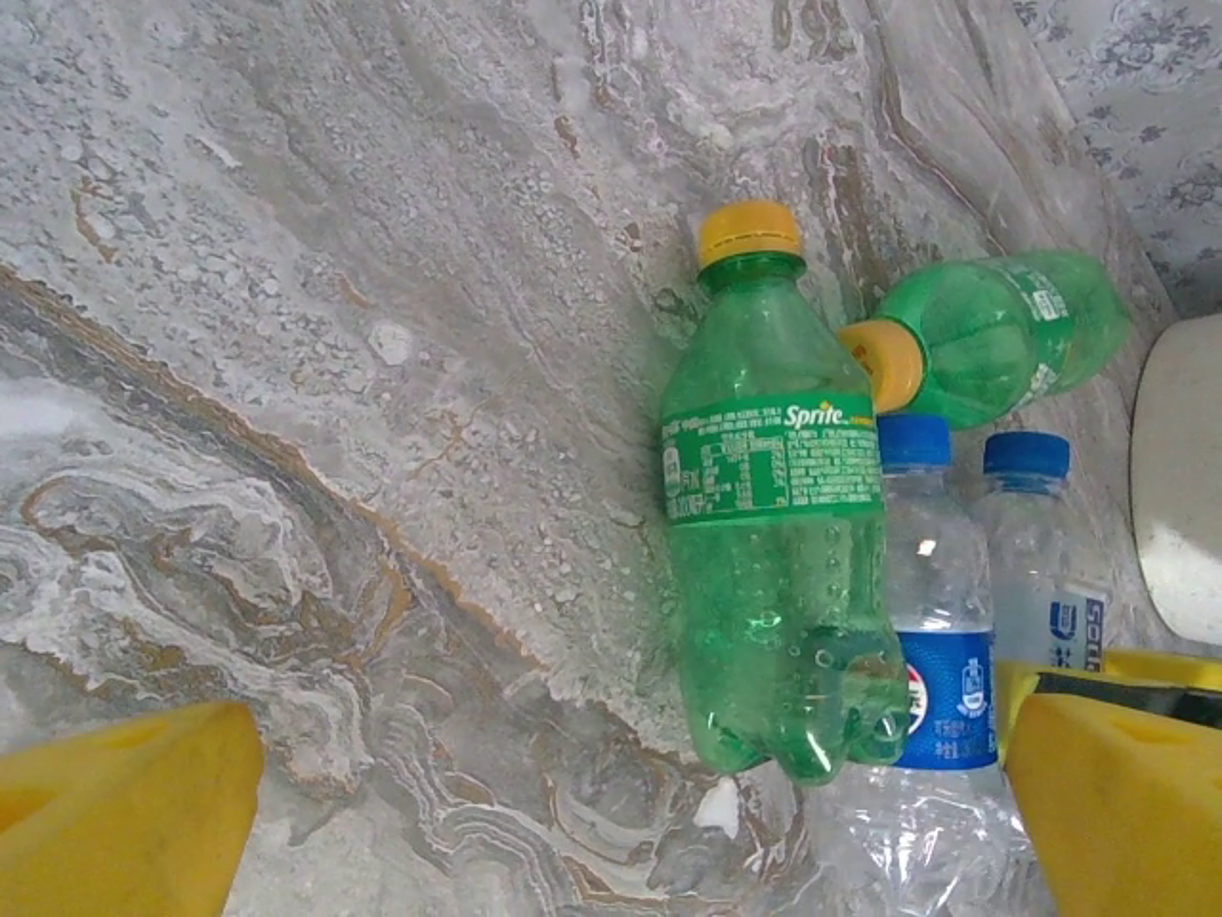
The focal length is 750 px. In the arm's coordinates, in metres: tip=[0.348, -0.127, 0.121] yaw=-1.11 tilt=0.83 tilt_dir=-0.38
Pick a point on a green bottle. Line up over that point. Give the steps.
Green bottle: pixel (791, 663)
Where the gripper would land: (350, 633)
Offset right in the image ≈ 0.090 m
Offset up in the image ≈ -0.009 m
Image right, in the arm's axes = (cos(yaw), sin(yaw)) = (cos(-1.11), sin(-1.11)) = (0.445, -0.896)
Image up, in the arm's axes = (-sin(yaw), cos(yaw)) = (0.896, 0.445)
Move = offset right × image right + offset up × image up = 0.090 × (0.445, -0.896) + (-0.009) × (0.896, 0.445) = (0.032, -0.085) m
Target = tip + move = (0.348, -0.127) + (0.032, -0.085) = (0.380, -0.212) m
Length of the move = √(0.032² + (-0.085)²) = 0.091 m
Lined up to begin with (within 0.02 m)? 0.091 ≥ 0.02, so no
